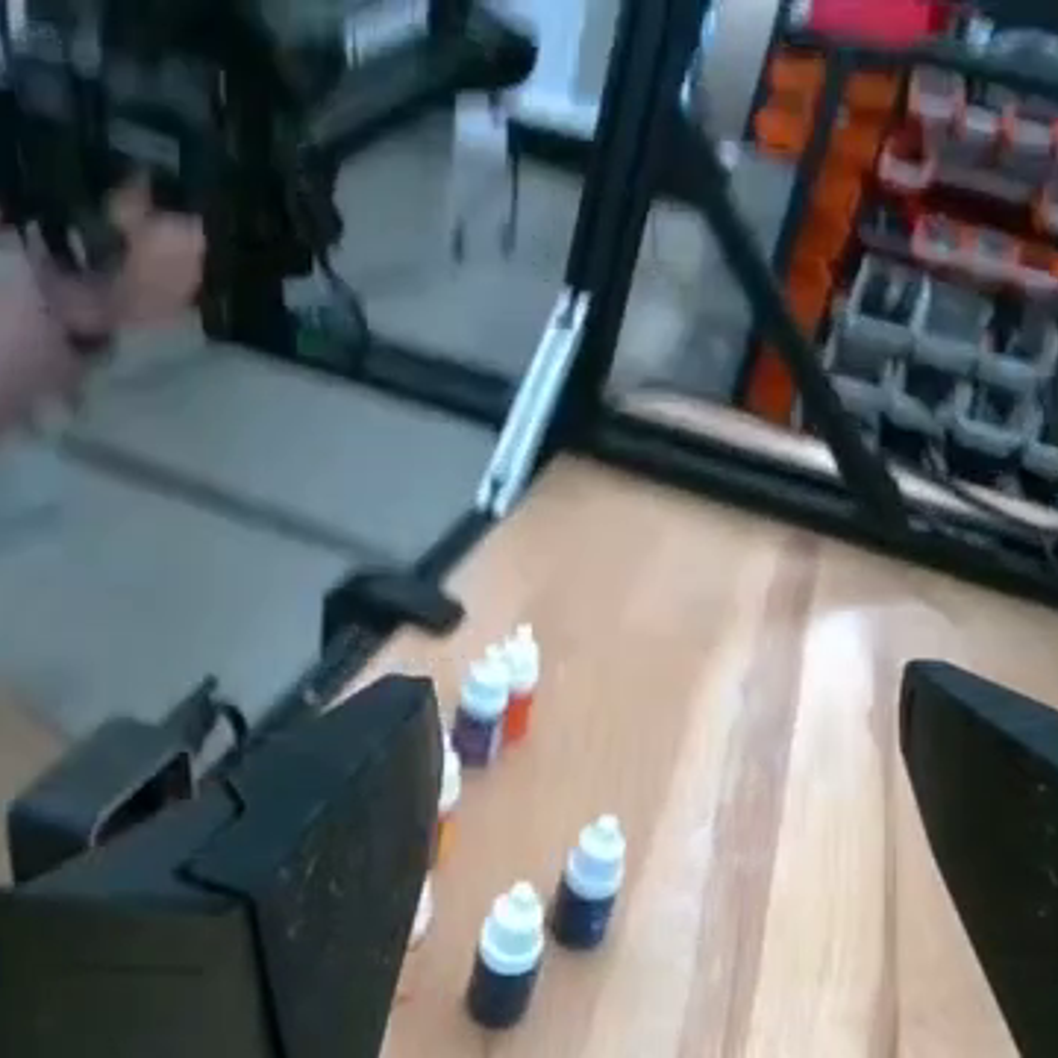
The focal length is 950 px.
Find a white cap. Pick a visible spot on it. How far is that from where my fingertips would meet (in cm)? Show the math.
Where the fingertips would meet: pixel (676, 698), depth ≈ 10.9 cm
White cap: pixel (509, 930), depth ≈ 26.3 cm
Forward = object depth − fingertip depth = 26.3 − 10.9 = 15.4 cm
Right of the fingertips ≈ -3.1 cm
Down from the fingertips ≈ 9.0 cm
Distance = √(forward² + right² + down²) = √(15.4² + (-3.1)² + 9.0²) = 18.1 cm
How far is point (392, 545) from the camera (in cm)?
204.1
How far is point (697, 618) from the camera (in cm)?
50.1
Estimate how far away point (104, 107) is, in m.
0.414
